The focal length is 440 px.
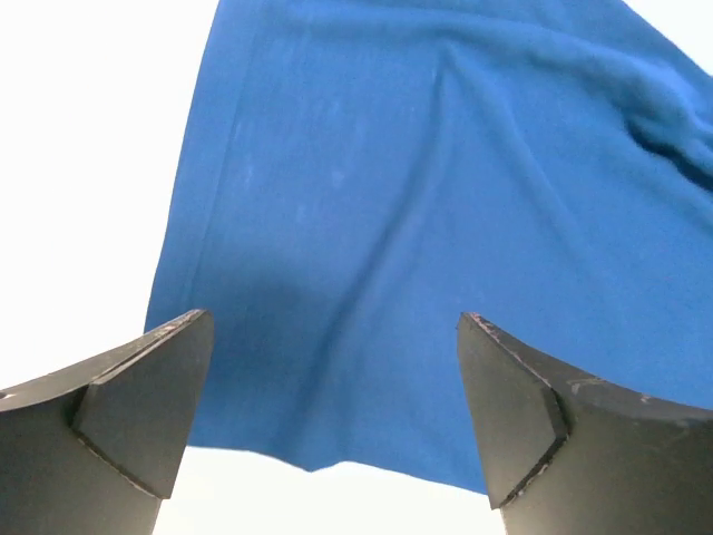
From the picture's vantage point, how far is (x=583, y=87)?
1.037ft

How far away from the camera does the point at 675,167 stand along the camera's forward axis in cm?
33.6

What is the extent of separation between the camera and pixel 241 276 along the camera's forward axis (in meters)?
0.291

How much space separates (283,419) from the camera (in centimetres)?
30.8

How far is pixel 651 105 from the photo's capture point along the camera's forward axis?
324 mm

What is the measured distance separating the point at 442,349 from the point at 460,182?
12.2 cm

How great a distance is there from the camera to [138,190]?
0.274 metres

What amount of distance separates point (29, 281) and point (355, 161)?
0.724ft

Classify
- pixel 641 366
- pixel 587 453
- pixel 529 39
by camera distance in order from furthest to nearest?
pixel 641 366 > pixel 529 39 > pixel 587 453

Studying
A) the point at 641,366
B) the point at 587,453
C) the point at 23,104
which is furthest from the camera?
the point at 641,366

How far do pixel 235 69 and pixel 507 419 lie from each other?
0.262 metres

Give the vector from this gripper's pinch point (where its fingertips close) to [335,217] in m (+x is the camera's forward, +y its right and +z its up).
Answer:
(0.148, -0.003, 0.053)

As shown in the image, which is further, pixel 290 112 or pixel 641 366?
pixel 641 366

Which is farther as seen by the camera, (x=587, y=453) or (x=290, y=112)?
(x=290, y=112)

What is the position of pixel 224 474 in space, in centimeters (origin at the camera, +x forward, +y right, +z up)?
(30.6, -8.7, -14.2)

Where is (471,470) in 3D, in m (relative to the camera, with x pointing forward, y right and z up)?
(0.339, 0.096, -0.155)

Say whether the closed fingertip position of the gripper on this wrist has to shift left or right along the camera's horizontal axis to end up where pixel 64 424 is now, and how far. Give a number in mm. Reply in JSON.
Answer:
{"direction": "left", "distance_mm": 43}

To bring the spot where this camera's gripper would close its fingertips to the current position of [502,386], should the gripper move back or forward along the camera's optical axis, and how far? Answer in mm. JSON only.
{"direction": "back", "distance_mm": 47}

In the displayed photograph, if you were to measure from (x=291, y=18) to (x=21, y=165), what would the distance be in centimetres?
18.9

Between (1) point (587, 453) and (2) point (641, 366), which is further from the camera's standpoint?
(2) point (641, 366)

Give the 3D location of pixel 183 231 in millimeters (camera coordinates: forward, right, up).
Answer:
(282, -106, 26)

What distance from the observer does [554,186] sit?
1.054 feet

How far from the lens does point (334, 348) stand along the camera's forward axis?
1.012 feet

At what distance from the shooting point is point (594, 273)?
1.102 feet

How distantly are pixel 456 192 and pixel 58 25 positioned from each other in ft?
0.881

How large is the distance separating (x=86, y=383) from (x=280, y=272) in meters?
0.213

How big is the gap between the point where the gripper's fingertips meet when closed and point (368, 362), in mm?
173
